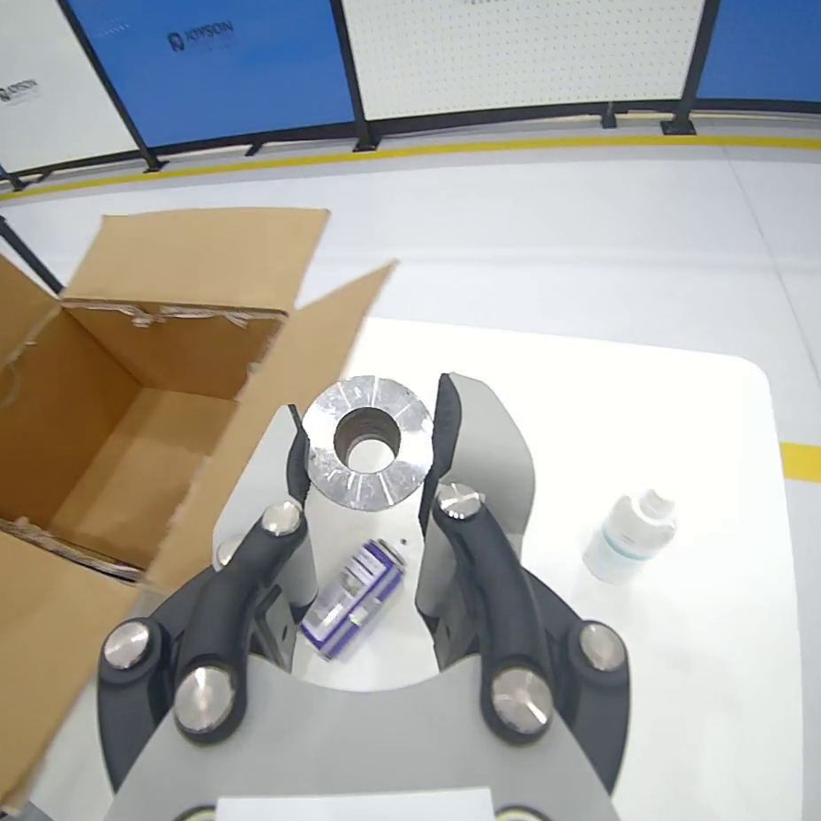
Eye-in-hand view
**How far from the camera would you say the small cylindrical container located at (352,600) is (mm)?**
330 mm

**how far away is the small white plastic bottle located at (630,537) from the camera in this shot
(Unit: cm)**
28.1 cm

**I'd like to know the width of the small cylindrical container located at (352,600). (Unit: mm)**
44 mm

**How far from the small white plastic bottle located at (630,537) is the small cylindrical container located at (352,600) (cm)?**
20.5 cm

